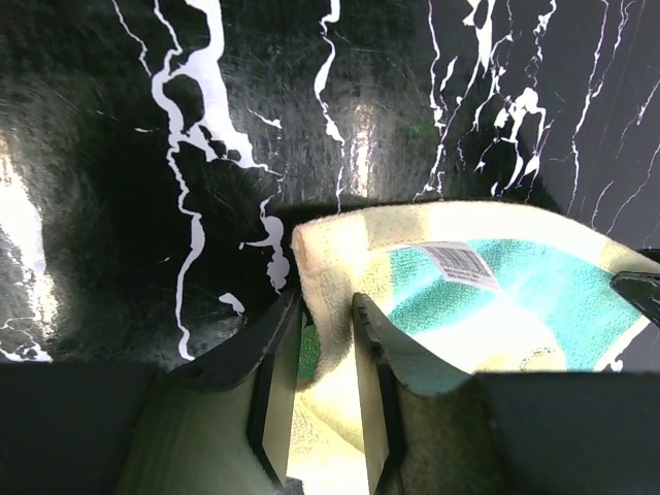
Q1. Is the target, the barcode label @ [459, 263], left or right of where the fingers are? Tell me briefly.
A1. The answer is right.

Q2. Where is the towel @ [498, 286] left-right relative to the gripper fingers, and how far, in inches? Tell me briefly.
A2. 3.3 in to the right or so.

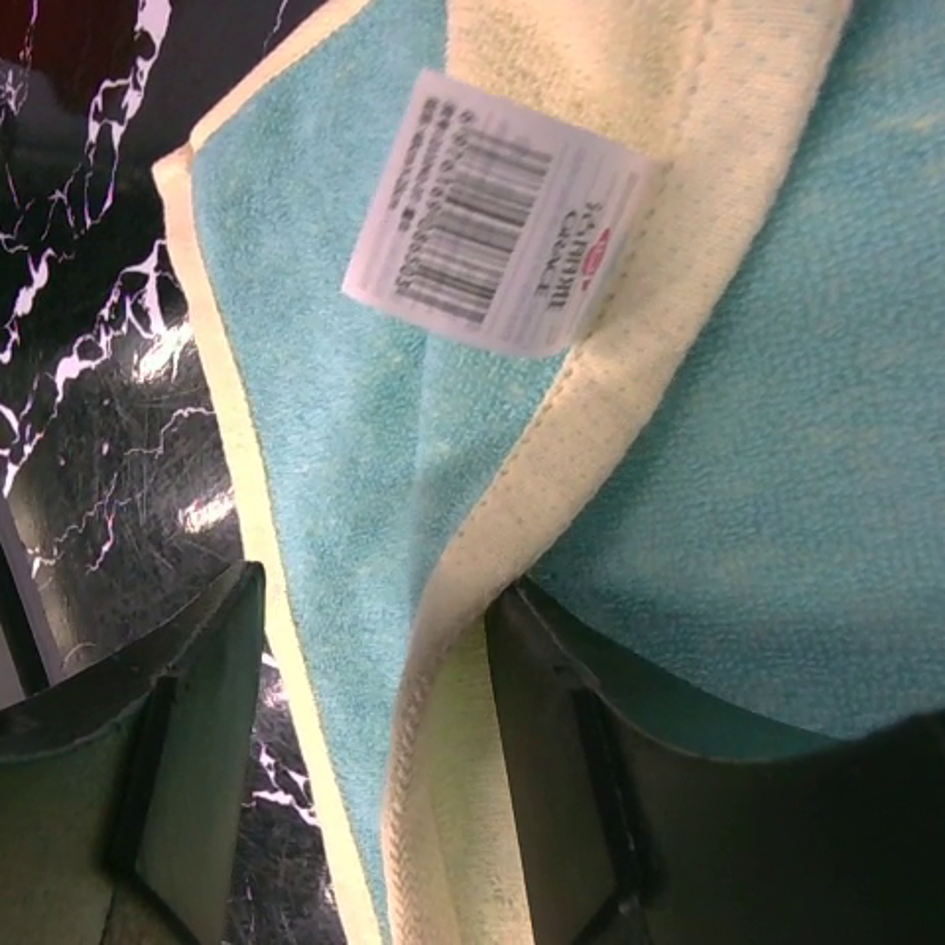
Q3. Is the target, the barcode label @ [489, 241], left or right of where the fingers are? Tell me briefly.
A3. The answer is right.

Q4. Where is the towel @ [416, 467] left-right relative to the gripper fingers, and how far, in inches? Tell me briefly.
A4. 0.4 in to the right or so.

